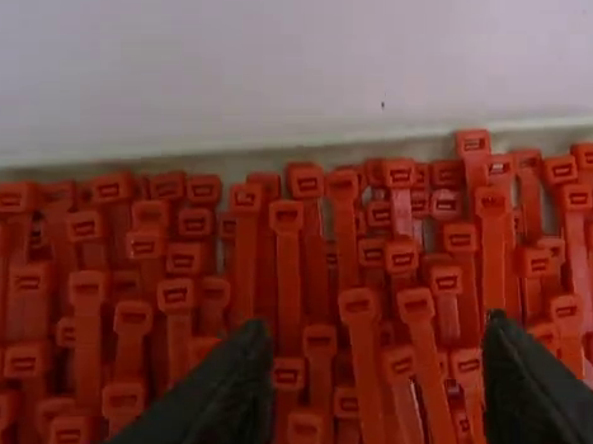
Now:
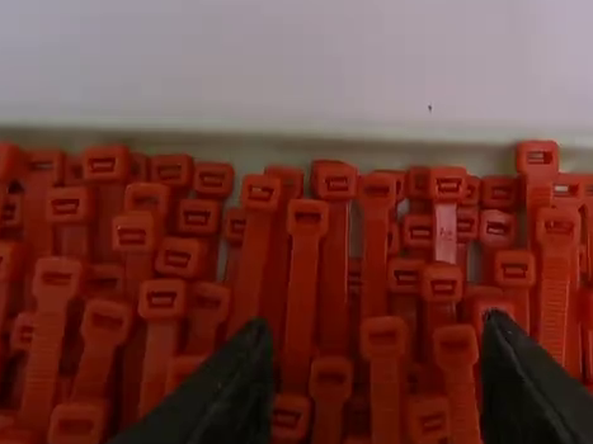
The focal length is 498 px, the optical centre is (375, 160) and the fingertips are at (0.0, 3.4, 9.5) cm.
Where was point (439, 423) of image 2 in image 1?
[408, 365]
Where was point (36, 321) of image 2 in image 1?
[75, 323]
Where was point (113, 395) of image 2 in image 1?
[147, 374]
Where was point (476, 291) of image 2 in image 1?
[431, 258]
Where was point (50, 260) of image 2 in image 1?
[79, 274]
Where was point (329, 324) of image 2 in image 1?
[313, 299]
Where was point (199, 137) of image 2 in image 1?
[190, 156]
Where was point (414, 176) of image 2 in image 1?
[372, 170]
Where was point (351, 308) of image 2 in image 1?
[330, 283]
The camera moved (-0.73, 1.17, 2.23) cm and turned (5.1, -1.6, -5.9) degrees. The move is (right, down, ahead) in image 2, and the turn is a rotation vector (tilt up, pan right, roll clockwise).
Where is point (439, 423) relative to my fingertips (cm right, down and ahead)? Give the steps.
In image 1: (408, 365)
Lens distortion: small
Without the rotation = (408, 365) rotated by (-5.1, 1.6, 5.9) degrees = (399, 422)
Disparity in x = 399 − 439 = -40 px
Pixels from centre = 399 − 375 = 24 px
Depth = (focal length × move right − pixels from centre × move ahead) / disparity = (498 × (-0.73) − 24 × 2.23) / (-40) = (-363.54 − 53.52) / (-40) = -417.06 / (-40) = 10.4 cm
Right of the camera = (x − centre x) × depth / focal length = (439 − 375) × 10.4 / 498 = 1.3 cm
Down from the camera = (y − centre y) × depth / focal length = (423 − 160) × 10.4 / 498 = 5.5 cm
Offset = (right, down, depth) − fingertips = (1.3, 5.5, 10.4) − (0.0, 3.4, 9.5) = (1.3, 2.1, 0.9) cm
Between the fingers? no
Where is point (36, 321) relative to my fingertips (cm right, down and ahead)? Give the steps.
In image 1: (75, 323)
Lens distortion: small
Without the rotation = (75, 323) rotated by (-5.1, 1.6, 5.9) degrees = (67, 338)
Disparity in x = 67 − 36 = 31 px
Pixels from centre = 67 − 375 = -308 px
Depth = (focal length × move right − pixels from centre × move ahead) / disparity = (498 × (-0.73) − (-308) × 2.23) / 31 = (-363.54 − (-686.84)) / 31 = 323.3 / 31 = 10.4 cm
Right of the camera = (x − centre x) × depth / focal length = (36 − 375) × 10.4 / 498 = -7.1 cm
Down from the camera = (y − centre y) × depth / focal length = (321 − 160) × 10.4 / 498 = 3.4 cm
Offset = (right, down, depth) − fingertips = (-7.1, 3.4, 10.4) − (0.0, 3.4, 9.5) = (-7.1, 0.0, 0.9) cm
Between the fingers? no
